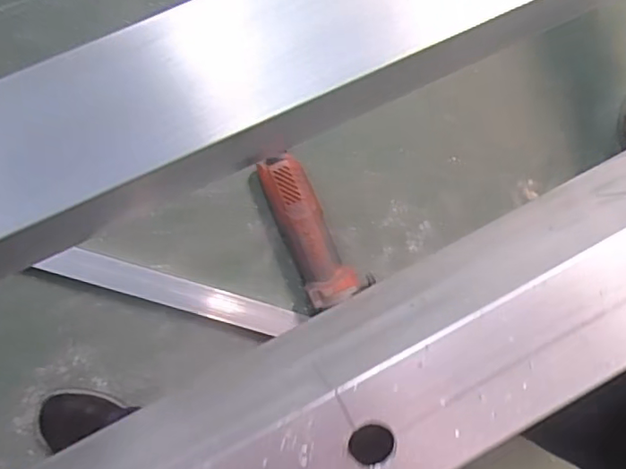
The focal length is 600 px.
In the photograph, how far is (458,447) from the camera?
0.229 meters

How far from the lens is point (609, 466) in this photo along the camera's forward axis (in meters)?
0.494

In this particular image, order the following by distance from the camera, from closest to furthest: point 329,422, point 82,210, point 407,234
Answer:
point 329,422, point 82,210, point 407,234

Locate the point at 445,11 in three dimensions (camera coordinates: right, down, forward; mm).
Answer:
(216, -363, 978)

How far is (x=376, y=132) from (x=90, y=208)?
421 mm

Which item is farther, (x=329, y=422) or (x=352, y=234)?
(x=352, y=234)

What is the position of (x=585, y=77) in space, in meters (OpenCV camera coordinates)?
(0.440, -0.254, 0.972)

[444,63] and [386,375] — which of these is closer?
[386,375]

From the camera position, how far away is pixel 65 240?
2.700ft

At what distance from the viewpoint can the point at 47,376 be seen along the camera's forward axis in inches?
33.49

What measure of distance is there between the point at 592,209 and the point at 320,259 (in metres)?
0.569

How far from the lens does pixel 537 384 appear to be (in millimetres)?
235

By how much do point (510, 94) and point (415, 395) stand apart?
32.00 inches

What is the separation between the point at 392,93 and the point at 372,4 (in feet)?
0.662

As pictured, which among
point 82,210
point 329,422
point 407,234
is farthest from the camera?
point 407,234

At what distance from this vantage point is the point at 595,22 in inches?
37.54

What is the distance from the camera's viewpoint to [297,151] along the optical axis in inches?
34.50

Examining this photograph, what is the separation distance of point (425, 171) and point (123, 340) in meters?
0.513

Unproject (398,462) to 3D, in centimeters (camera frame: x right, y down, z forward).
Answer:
(3.2, 8.5, 22.5)

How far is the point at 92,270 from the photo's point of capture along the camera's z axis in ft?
2.761

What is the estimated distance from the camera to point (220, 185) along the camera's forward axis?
87.7 cm

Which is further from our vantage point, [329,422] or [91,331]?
[91,331]

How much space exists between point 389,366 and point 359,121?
691 millimetres
